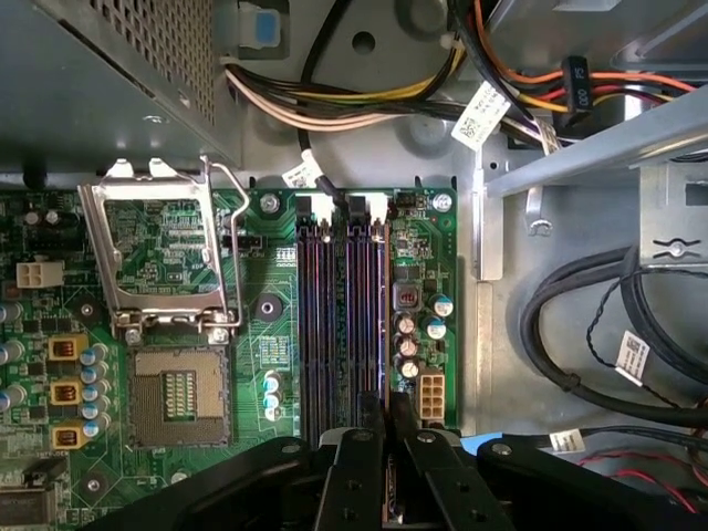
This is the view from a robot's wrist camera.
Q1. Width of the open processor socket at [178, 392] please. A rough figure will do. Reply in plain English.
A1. Something like 42 millimetres.

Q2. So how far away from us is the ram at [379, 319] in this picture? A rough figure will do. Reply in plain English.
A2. It's roughly 178 millimetres from the lens.

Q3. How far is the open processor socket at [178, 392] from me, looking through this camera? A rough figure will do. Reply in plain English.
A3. Somewhere near 184 millimetres.

